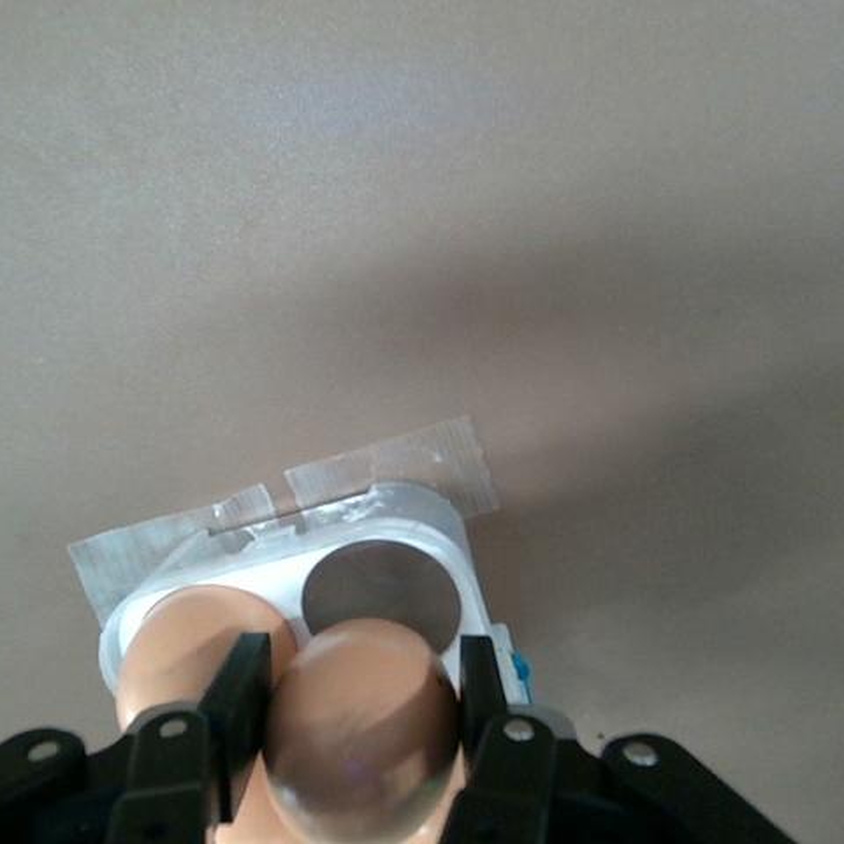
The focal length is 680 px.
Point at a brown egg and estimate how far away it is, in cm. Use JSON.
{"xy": [180, 649], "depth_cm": 16.2}
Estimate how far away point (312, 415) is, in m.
0.195
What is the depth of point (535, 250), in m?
0.181
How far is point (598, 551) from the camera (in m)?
0.203
